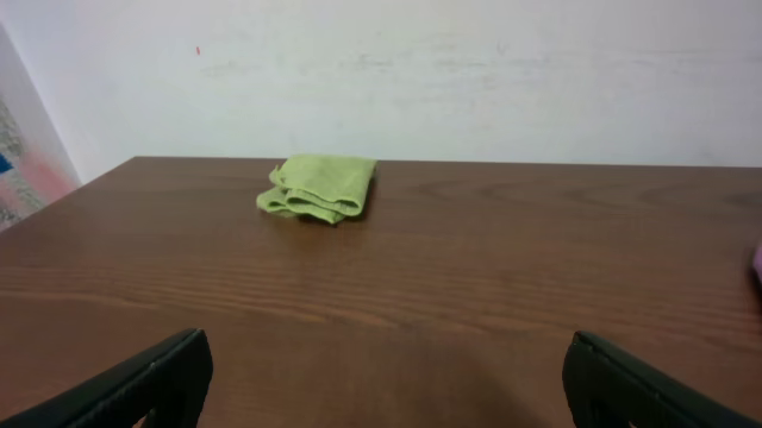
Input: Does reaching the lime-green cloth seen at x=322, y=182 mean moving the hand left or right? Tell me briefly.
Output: I'd say left.
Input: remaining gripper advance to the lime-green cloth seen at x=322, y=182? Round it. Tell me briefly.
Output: About 38 cm, forward only.
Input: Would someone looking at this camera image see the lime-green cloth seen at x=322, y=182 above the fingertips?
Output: Yes.
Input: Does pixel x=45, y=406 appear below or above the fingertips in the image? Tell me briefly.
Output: In the image, pixel x=45, y=406 is below the fingertips.
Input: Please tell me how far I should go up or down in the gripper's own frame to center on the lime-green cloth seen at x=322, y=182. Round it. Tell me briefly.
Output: Shift 10 cm down.
